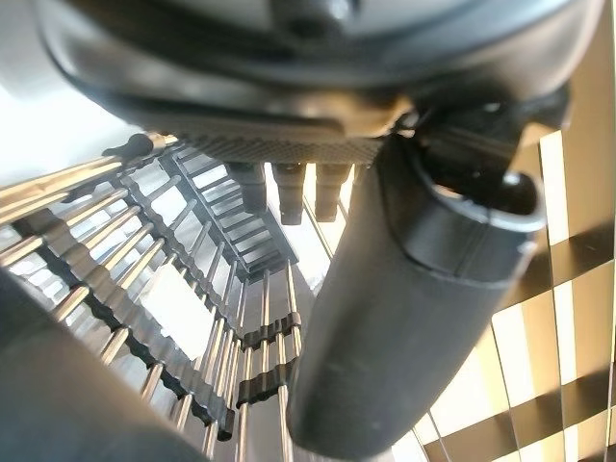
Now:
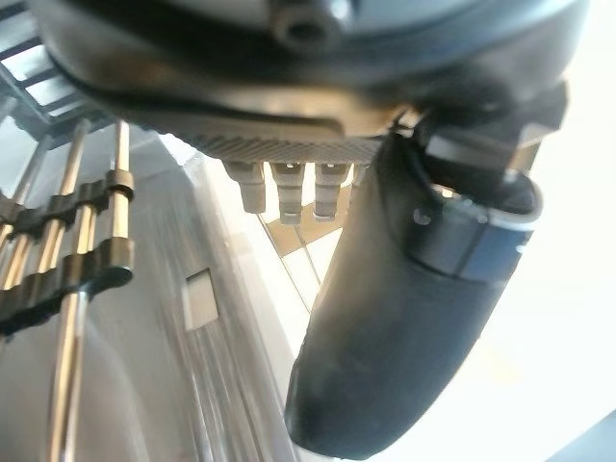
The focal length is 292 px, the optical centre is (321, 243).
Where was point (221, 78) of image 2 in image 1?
on the gripper
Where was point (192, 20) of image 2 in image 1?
on the gripper
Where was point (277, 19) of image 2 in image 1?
on the gripper
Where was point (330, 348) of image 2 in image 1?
on the gripper
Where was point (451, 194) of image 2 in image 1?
on the gripper
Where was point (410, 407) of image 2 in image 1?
on the gripper
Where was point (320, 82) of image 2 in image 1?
on the gripper
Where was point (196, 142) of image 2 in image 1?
on the gripper
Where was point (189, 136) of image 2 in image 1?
on the gripper
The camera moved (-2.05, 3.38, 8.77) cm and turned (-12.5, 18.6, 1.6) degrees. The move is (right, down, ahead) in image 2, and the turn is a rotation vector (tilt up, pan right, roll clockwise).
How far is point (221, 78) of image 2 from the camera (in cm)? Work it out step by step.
Same point in image 1: it moves with the camera, so can't triangulate
Depth by eye: about 5.0 cm
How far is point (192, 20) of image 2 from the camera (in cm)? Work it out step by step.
Same point in image 1: it moves with the camera, so can't triangulate
Depth by eye: about 4.4 cm
